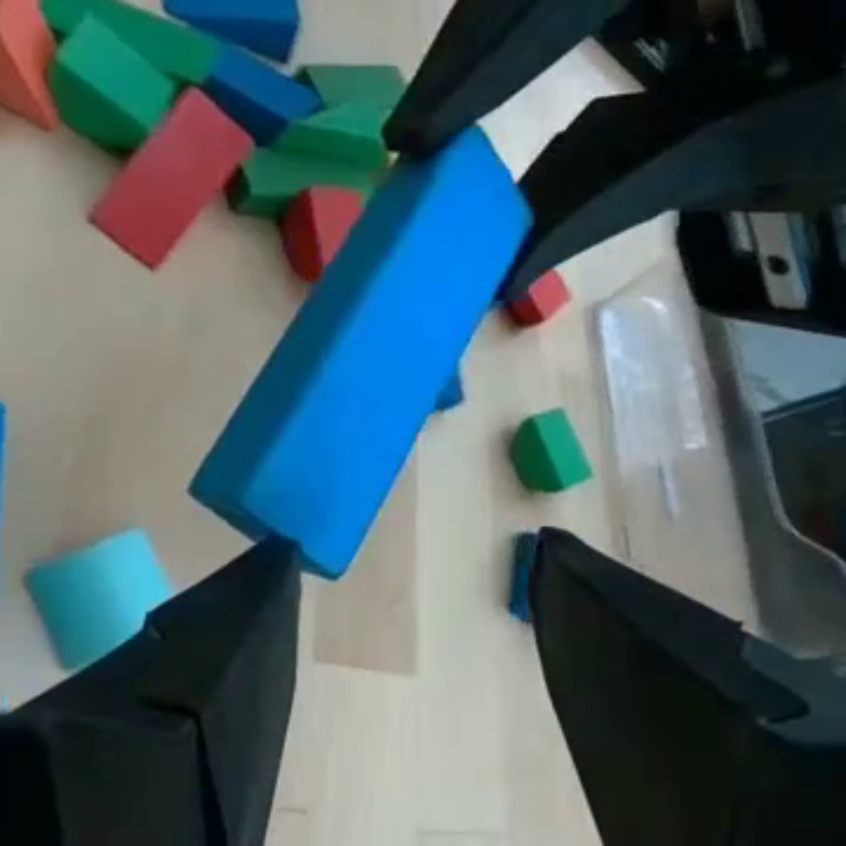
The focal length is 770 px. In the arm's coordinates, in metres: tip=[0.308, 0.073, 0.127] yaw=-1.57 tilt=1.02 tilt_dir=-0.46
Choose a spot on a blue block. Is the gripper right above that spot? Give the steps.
Blue block: pixel (311, 447)
Going straight down, the gripper lands at: (86, 695)
Gap right in the picture ≈ -0.017 m (measured in the arm's xy plane; from this camera angle, the point appears right of the landing spot)
Gap up in the picture ≈ 0.013 m
Picture right, in the arm's axes = (cos(yaw), sin(yaw)) = (cos(-1.57), sin(-1.57)) = (0.001, -1.000)
Picture up, in the arm's axes = (-sin(yaw), cos(yaw)) = (1.000, 0.001)
Move = gap right × picture right + gap up × picture up = -0.017 × (0.001, -1.000) + 0.013 × (1.000, 0.001) = (0.013, 0.017) m
Target = tip + move = (0.308, 0.073) + (0.013, 0.017) = (0.321, 0.090) m
Length of the move = √(0.013² + 0.017²) = 0.021 m
Lined up (within 0.02 m)? 0.021 ≥ 0.02, so no
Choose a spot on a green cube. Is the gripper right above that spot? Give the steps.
Green cube: pixel (553, 466)
Going straight down, the gripper lands at: (86, 695)
Gap right in the picture ≈ 0.193 m
Gap up in the picture ≈ 0.120 m
Picture right, in the arm's axes = (cos(yaw), sin(yaw)) = (cos(-1.57), sin(-1.57)) = (0.001, -1.000)
Picture up, in the arm's axes = (-sin(yaw), cos(yaw)) = (1.000, 0.001)
Move = gap right × picture right + gap up × picture up = 0.193 × (0.001, -1.000) + 0.120 × (1.000, 0.001) = (0.120, -0.193) m
Target = tip + move = (0.308, 0.073) + (0.120, -0.193) = (0.428, -0.120) m
Length of the move = √(0.120² + (-0.193)²) = 0.227 m
Lined up (within 0.02 m)? 0.227 ≥ 0.02, so no
